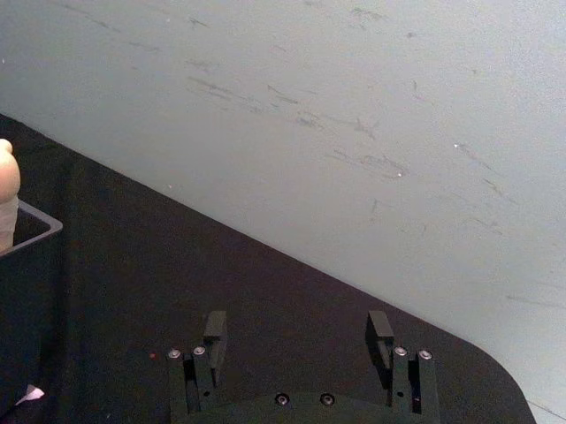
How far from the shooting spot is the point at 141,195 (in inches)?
17.62

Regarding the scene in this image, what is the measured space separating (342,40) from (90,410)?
384mm

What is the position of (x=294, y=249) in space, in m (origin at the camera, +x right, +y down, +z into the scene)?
(0.017, 0.049, 0.457)

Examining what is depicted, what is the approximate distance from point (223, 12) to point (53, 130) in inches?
12.18

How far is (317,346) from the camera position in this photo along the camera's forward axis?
0.346 meters

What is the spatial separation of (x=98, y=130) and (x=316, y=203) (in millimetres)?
317

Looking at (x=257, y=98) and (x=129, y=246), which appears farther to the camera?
(x=257, y=98)

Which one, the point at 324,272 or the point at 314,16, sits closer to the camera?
the point at 314,16

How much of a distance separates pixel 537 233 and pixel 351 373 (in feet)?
0.808

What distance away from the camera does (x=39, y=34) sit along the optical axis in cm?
45.2

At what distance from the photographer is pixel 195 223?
1.437 ft

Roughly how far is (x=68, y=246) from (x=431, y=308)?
1.362 feet

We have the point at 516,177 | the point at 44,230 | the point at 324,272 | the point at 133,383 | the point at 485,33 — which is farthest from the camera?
the point at 324,272

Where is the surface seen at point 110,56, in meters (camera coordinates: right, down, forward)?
(-0.215, -0.197, 0.435)

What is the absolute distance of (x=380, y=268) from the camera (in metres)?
0.432

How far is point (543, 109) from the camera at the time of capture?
0.326m

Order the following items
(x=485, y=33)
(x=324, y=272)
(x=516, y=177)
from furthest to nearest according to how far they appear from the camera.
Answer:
(x=324, y=272) → (x=516, y=177) → (x=485, y=33)

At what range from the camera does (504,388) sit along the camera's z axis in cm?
38.2

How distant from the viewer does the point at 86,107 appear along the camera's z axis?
1.547 ft

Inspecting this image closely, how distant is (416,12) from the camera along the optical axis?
0.327 m

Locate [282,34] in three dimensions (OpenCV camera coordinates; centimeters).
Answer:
(0.2, -18.9, 36.9)

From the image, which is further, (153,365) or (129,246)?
(129,246)

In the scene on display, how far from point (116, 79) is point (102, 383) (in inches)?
14.28
